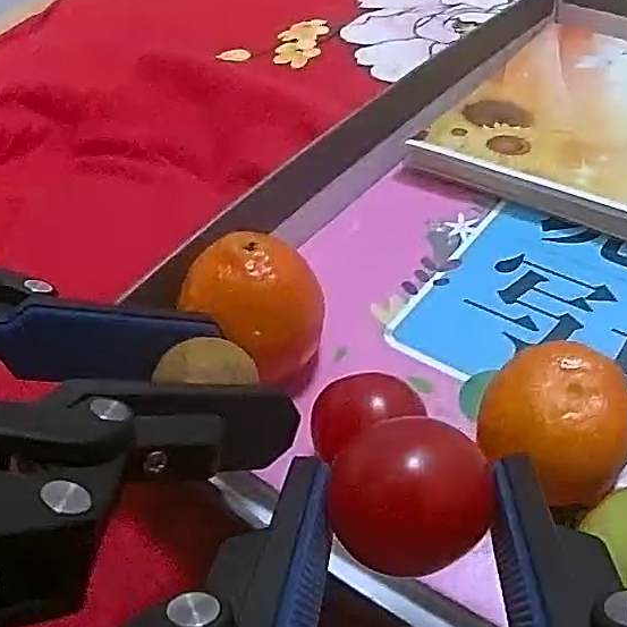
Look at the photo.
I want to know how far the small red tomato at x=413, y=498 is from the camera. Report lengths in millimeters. Approximately 104 mm.
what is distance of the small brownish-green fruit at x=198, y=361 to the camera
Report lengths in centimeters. It's 14.6 cm away.
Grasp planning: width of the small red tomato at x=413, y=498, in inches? 1.1 in wide.
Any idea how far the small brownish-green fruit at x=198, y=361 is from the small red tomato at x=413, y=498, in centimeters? I get 6.5 cm.
